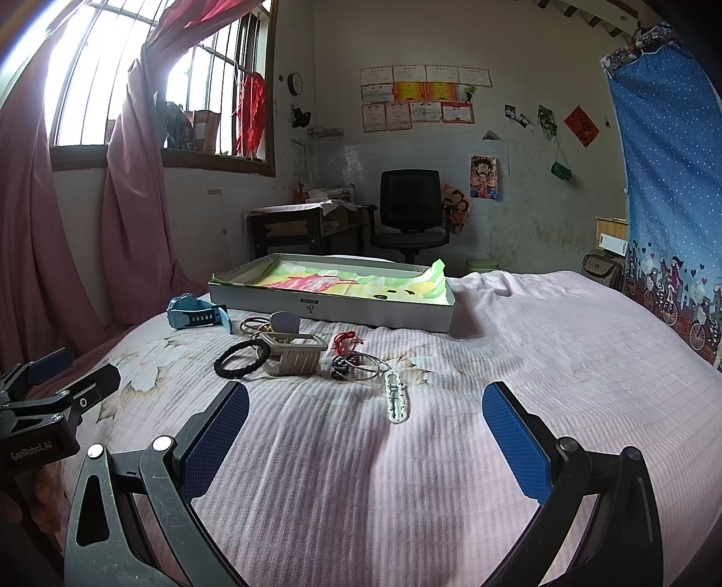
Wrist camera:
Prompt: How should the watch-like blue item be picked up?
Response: Grip it gently by its band and avoid pressing on its face.

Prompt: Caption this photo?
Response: A gripper reaches over a bed with a shallow tray and small items in a sunlit bedroom.

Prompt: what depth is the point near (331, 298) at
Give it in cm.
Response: 33.7

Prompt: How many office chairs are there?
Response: One office chair

